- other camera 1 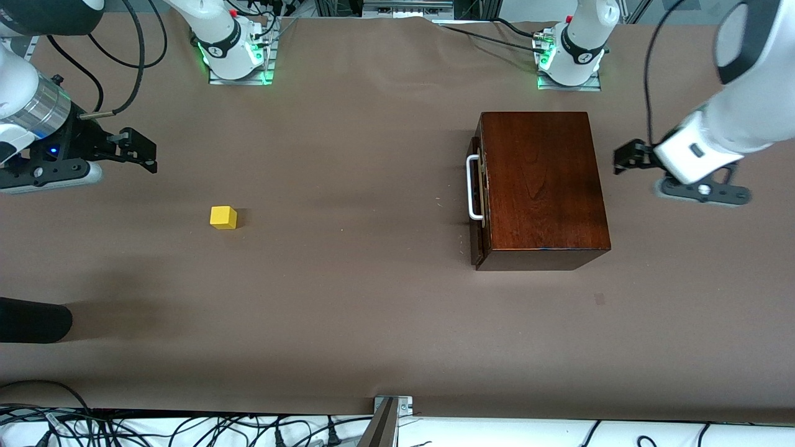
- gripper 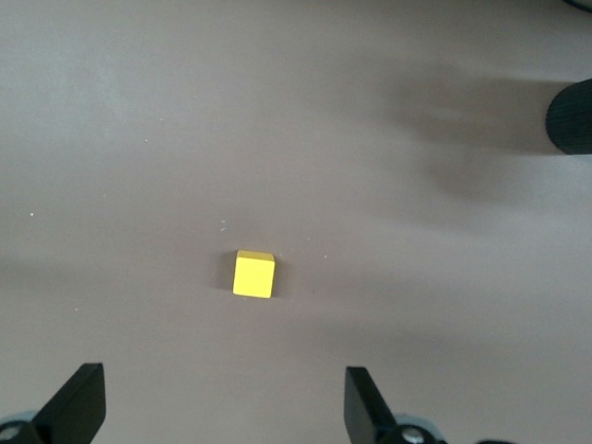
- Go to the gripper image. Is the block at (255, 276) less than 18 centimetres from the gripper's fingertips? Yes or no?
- No.
